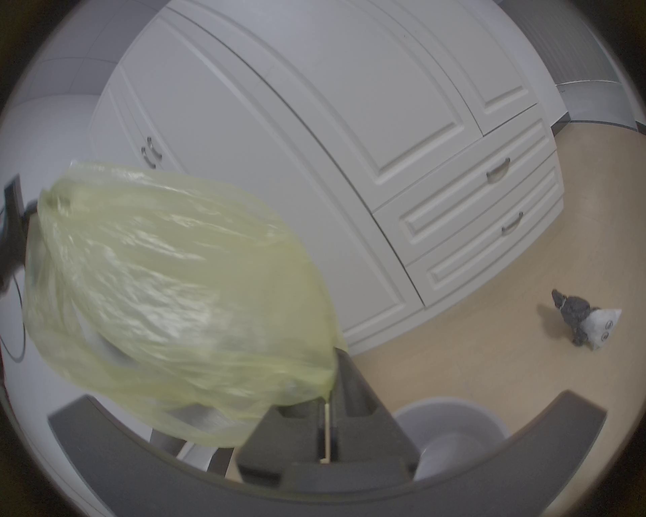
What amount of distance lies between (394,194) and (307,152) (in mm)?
229

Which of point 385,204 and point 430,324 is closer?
point 385,204

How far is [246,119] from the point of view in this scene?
336 mm

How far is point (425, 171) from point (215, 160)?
1.779 ft

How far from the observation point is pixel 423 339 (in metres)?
0.513

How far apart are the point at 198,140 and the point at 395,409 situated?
3.085 feet

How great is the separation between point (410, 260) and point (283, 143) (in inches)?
17.66

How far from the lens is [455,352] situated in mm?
397

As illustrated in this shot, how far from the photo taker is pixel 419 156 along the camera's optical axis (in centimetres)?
34.7

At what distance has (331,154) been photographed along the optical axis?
367 mm

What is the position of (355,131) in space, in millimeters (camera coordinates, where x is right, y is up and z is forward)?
(75, 293, 340)

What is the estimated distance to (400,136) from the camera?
13.14 inches

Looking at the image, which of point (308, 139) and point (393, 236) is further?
point (393, 236)

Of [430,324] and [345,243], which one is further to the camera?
[430,324]

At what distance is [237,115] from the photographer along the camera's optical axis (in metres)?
0.332

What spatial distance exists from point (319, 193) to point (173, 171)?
465 millimetres

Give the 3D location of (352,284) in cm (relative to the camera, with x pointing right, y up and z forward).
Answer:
(8.8, -7.4, 50.2)

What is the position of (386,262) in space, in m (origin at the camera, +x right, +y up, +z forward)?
(0.176, -0.009, 0.465)

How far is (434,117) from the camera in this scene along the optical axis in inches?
11.92

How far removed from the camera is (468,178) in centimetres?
34.6

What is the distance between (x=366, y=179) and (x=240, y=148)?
32.4 centimetres
